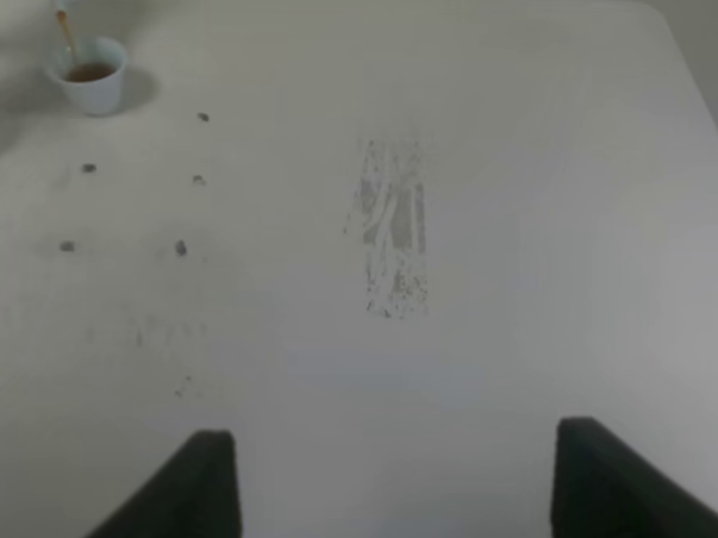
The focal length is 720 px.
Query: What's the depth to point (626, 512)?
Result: 89 mm
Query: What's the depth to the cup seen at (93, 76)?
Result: 548 mm
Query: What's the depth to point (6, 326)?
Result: 422 mm
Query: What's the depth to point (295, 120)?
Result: 567 mm
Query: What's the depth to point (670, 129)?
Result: 592 mm
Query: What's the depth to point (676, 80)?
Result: 640 mm
